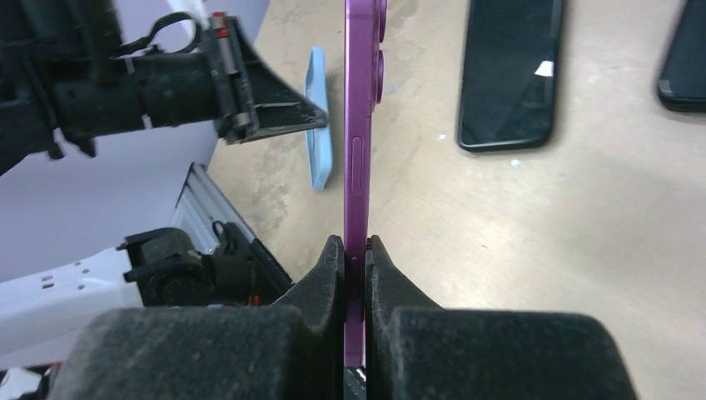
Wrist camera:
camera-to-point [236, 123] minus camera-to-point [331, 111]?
Roughly -13.7 cm
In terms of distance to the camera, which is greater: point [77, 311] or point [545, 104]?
Point [77, 311]
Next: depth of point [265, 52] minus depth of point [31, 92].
Roughly 32.2 cm
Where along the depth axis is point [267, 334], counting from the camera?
Roughly 3.3 cm
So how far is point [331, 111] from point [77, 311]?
Roughly 32.9 cm
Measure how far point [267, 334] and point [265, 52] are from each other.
Roughly 59.0 cm
